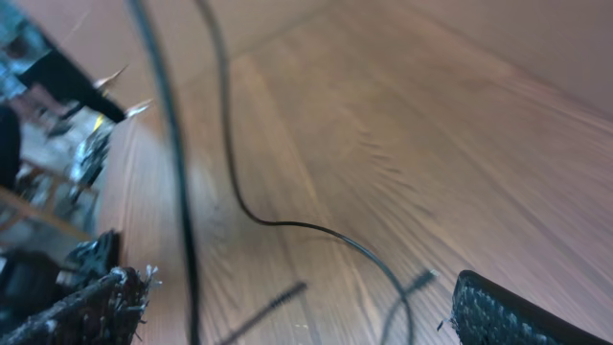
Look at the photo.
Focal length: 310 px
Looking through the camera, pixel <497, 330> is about 7.5 cm away.
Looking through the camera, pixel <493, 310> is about 7.5 cm away.
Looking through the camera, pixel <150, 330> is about 43.8 cm away.
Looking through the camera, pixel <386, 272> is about 37.3 cm away.
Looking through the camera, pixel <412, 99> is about 52.8 cm away.
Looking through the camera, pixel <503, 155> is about 41.1 cm away.
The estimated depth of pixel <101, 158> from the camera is 247.5 cm.
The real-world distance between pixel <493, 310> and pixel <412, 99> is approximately 49.8 cm.
